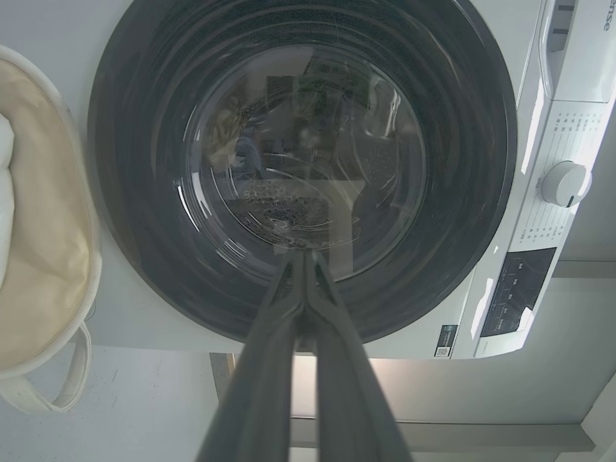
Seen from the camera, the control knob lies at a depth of 40.9 cm.
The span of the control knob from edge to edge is 5.3 cm.
